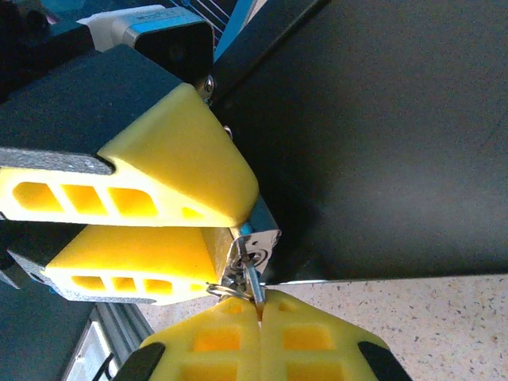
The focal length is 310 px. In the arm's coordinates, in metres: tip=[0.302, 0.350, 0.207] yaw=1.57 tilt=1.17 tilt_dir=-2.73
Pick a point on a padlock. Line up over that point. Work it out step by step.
Padlock: pixel (252, 251)
Going straight down, the gripper lands at: (449, 347)
Gap right in the picture ≈ 0.007 m (measured parallel to the ground, though from here the point appears left of the landing spot)
Gap up in the picture ≈ 0.014 m
Picture right, in the arm's axes = (cos(yaw), sin(yaw)) = (cos(1.57), sin(1.57)) = (0.001, 1.000)
Picture up, in the arm's axes = (-sin(yaw), cos(yaw)) = (-1.000, 0.001)
Move = gap right × picture right + gap up × picture up = 0.007 × (0.001, 1.000) + 0.014 × (-1.000, 0.001) = (-0.014, 0.007) m
Target = tip + move = (0.302, 0.350) + (-0.014, 0.007) = (0.288, 0.357) m
Distance to move = √((-0.014)² + 0.007²) = 0.016 m
Lined up already (within 0.02 m)? 0.016 < 0.02, so yes
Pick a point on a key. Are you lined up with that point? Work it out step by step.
Key: pixel (255, 286)
Going straight down, the gripper lands at: (449, 347)
Gap right in the picture ≈ 0.006 m (measured parallel to the ground, though from here the point appears left of the landing spot)
Gap up in the picture ≈ 0.005 m
Picture right, in the arm's axes = (cos(yaw), sin(yaw)) = (cos(1.57), sin(1.57)) = (0.001, 1.000)
Picture up, in the arm's axes = (-sin(yaw), cos(yaw)) = (-1.000, 0.001)
Move = gap right × picture right + gap up × picture up = 0.006 × (0.001, 1.000) + 0.005 × (-1.000, 0.001) = (-0.005, 0.006) m
Target = tip + move = (0.302, 0.350) + (-0.005, 0.006) = (0.297, 0.356) m
Distance to move = √((-0.005)² + 0.006²) = 0.008 m
Lined up (within 0.02 m)? 0.008 < 0.02, so yes
